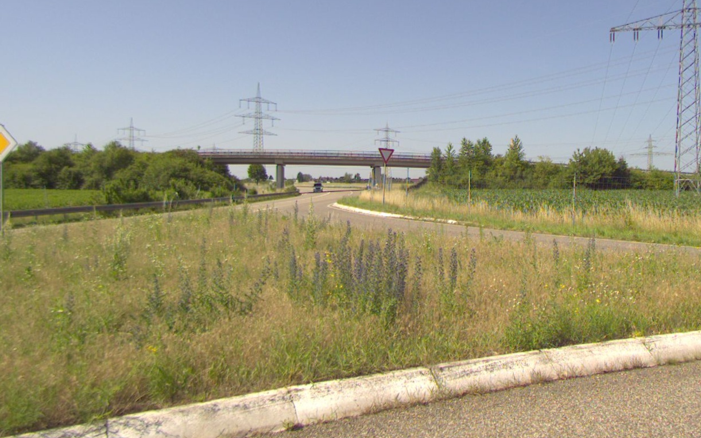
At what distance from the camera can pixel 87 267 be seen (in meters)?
7.48

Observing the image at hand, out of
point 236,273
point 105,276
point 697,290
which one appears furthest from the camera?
point 236,273

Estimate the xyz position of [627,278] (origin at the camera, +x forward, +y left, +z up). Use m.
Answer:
(6.78, -3.47, -0.72)

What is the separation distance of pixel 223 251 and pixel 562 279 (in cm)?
537

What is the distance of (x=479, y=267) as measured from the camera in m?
8.03

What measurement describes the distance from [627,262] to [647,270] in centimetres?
53

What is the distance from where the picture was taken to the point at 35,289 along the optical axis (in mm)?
6946

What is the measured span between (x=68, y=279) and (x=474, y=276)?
4.93 meters

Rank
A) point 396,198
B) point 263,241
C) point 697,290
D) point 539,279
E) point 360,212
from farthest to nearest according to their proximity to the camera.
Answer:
point 396,198, point 360,212, point 263,241, point 539,279, point 697,290

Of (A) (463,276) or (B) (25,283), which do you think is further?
(B) (25,283)

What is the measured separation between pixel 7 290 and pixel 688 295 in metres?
7.21

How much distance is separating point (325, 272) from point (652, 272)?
4.17 meters

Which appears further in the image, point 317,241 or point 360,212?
point 360,212

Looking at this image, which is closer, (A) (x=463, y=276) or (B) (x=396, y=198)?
(A) (x=463, y=276)

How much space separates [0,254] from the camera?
28.4ft

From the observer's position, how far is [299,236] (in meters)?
11.2

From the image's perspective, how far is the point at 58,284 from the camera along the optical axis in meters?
6.61

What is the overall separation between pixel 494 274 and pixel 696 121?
7717 cm

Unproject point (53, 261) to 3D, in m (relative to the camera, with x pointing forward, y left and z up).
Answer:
(8.87, 4.28, -0.57)

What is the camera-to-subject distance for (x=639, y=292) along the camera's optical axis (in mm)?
5800

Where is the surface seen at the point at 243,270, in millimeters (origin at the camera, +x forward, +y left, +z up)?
(8009, 1422, -659)

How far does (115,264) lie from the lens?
7.52 meters

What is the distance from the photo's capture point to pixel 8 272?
7862mm
